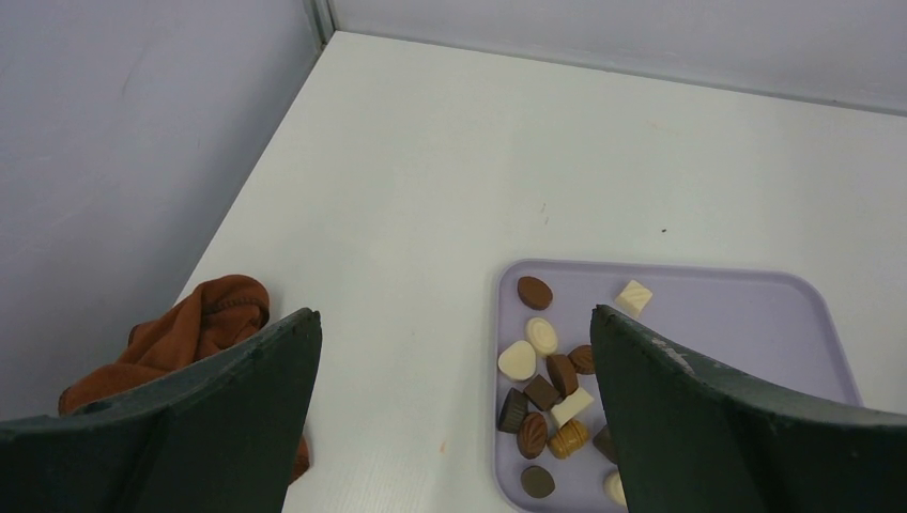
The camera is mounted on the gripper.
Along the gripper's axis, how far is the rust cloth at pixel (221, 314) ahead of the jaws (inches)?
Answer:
4.9 in
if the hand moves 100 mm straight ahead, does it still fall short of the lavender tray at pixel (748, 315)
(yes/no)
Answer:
yes
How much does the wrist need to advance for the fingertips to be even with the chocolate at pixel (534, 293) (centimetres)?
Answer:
16.4 cm
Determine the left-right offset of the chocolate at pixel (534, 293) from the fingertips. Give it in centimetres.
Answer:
right: 7.0 cm
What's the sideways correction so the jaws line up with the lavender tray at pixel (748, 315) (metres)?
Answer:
right: 0.272 m
